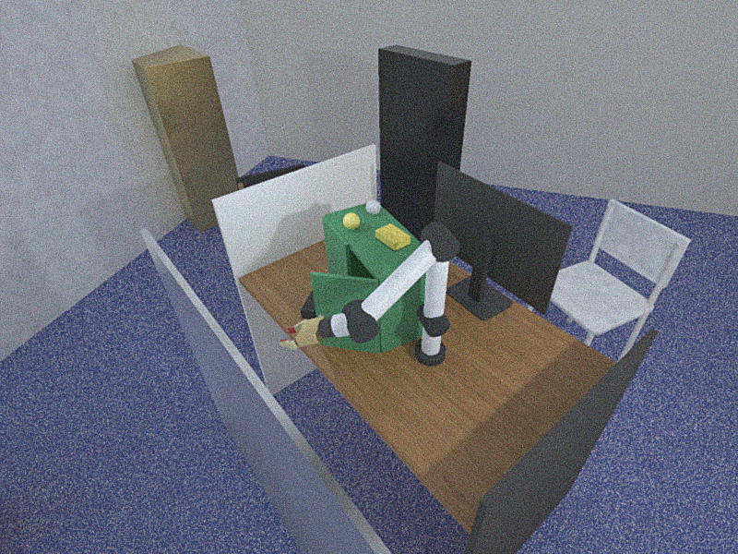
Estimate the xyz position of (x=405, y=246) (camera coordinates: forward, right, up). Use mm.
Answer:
(1400, 119, 101)

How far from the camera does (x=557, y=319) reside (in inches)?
107.03

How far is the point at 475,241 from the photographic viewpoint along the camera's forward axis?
156.2 cm

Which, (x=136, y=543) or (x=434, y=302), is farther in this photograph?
(x=136, y=543)

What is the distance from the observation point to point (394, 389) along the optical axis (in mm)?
1359

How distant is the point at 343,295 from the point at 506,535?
0.873 metres

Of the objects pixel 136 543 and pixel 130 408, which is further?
pixel 130 408

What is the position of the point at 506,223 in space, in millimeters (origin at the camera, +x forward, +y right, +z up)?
(1402, 450, 173)

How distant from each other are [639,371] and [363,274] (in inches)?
67.86

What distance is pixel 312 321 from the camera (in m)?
1.195

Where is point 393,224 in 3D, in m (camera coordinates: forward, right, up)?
(1.514, 0.086, 0.184)

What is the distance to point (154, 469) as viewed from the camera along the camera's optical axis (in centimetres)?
203.8

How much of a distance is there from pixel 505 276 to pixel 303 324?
732mm

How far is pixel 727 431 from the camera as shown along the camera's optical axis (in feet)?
6.868

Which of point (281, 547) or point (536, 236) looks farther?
point (281, 547)

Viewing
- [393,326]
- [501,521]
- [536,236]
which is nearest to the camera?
[501,521]

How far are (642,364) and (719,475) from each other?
25.00 inches

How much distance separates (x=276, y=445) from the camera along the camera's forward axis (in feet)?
3.500

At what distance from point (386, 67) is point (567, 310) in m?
1.694

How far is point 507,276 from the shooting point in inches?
58.74

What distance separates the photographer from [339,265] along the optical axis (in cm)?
155.7

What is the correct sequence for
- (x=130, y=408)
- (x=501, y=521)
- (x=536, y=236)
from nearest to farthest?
(x=501, y=521) < (x=536, y=236) < (x=130, y=408)

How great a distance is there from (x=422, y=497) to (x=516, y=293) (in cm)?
104.0
